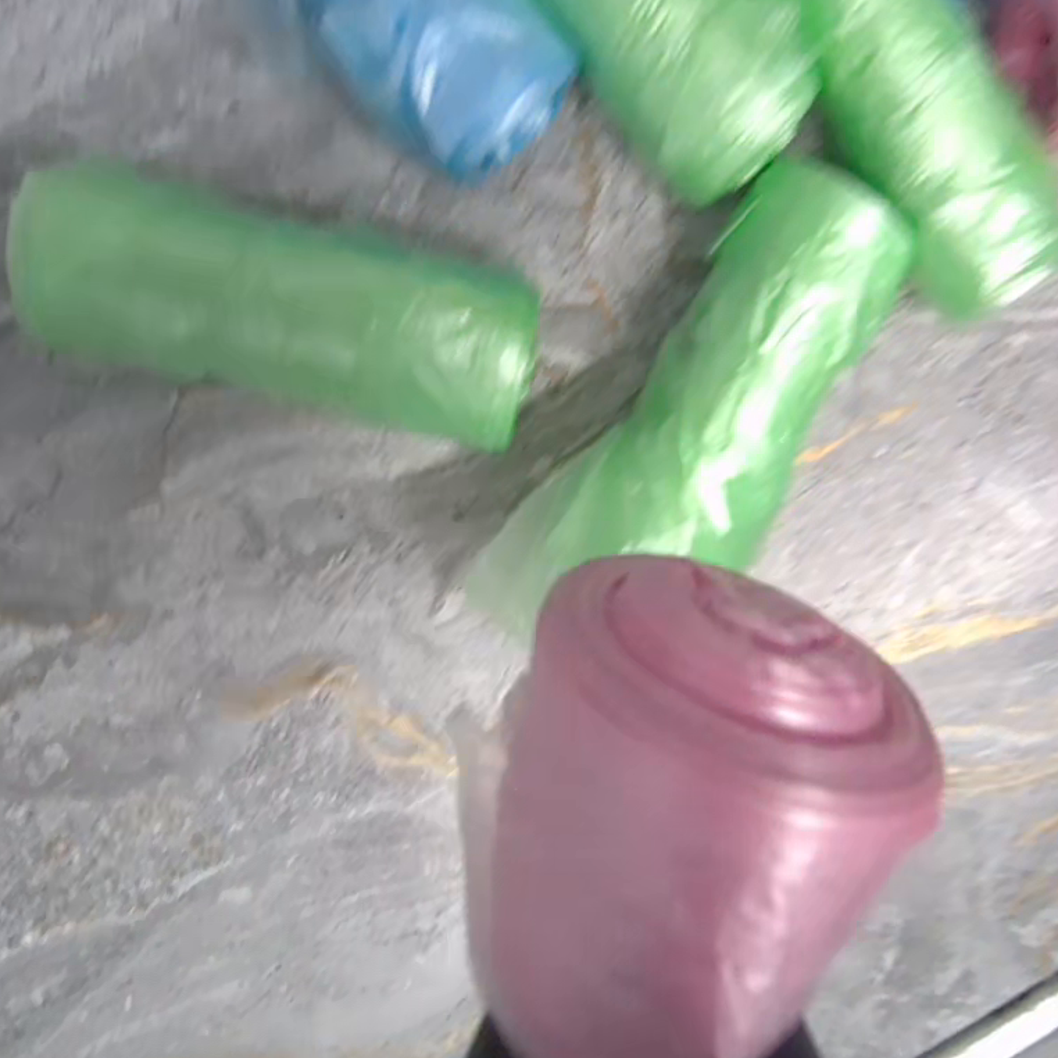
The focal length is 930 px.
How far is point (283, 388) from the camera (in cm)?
19.1
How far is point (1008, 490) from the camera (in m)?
0.241
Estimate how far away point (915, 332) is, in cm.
23.4
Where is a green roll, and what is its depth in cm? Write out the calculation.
Location: (163, 281)
Endpoints: (9, 238), (532, 369)
Size in the image = sqrt((532 - 9)^2 + (369 - 238)^2) = 539 px
Real size ≈ 10.0 cm
Depth = focal length * real size / size in the image = 930 * 10.0 / 539 = 17.3 cm
